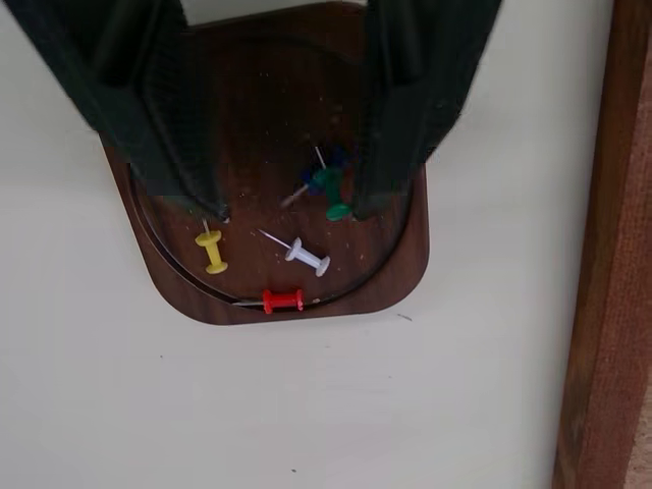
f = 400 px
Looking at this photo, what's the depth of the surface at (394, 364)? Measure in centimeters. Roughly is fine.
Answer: About 16 centimetres from the camera.
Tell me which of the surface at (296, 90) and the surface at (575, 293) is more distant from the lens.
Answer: The surface at (575, 293) is deeper.
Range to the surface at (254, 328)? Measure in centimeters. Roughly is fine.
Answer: The depth is 16 centimetres.
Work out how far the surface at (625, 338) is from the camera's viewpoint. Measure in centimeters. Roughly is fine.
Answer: 13 centimetres from the camera.
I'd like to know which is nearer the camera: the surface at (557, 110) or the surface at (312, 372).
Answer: The surface at (557, 110), I think.
